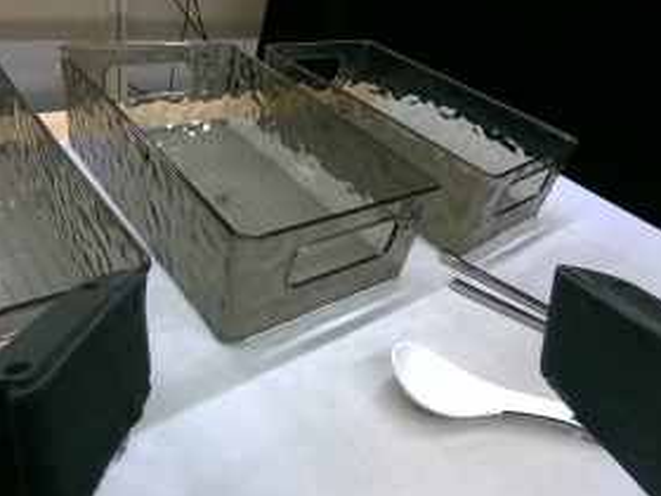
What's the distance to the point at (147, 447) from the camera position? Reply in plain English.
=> Maybe 22.5 cm.
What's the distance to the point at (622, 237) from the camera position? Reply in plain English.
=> Maybe 50.4 cm.
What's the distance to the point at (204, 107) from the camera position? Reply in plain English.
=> Maybe 48.8 cm.
